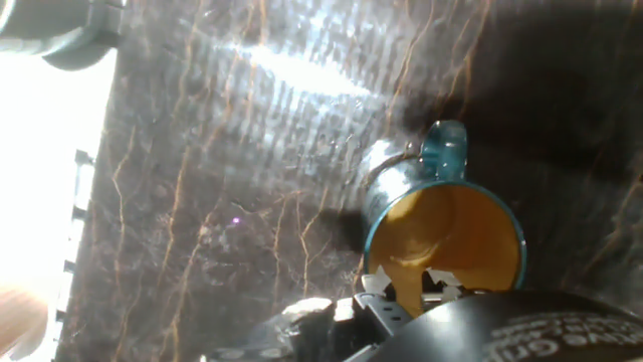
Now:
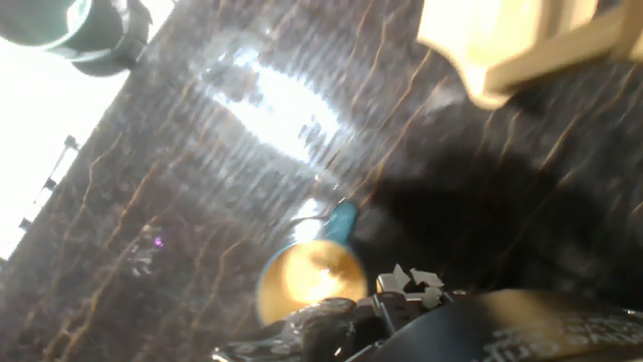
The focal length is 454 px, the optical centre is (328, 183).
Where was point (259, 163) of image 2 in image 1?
[309, 112]
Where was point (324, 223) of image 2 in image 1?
[416, 163]
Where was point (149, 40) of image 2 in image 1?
[124, 2]
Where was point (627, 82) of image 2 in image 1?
out of view
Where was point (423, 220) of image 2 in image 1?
[543, 117]
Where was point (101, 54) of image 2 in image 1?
[74, 37]
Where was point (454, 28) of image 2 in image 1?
out of view
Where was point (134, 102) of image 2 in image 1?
[134, 85]
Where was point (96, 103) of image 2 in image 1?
[92, 101]
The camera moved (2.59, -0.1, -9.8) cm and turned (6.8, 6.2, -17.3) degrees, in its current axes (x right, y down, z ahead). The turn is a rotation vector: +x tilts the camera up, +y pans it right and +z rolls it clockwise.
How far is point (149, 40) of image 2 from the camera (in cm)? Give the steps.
Same point in image 1: (124, 2)
Lens distortion: small
Without the rotation = (124, 2) rotated by (-6.8, -6.2, 17.3) degrees = (131, -5)
Disparity in y = -5 - 40 = -45 px
Pixels from centre = -5 - 183 = -188 px
Depth = (focal length · move down - pixels from centre · move ahead) / disparity = (454 · (-0.1) - (-188) · (-9.8)) / (-45) = (-45.4 - 1842.4) / (-45) = -1887.8 / (-45) = 42.0 cm
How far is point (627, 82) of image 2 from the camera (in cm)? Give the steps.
Same point in image 1: out of view, so can't triangulate
Estimated depth ≈ 42.4 cm
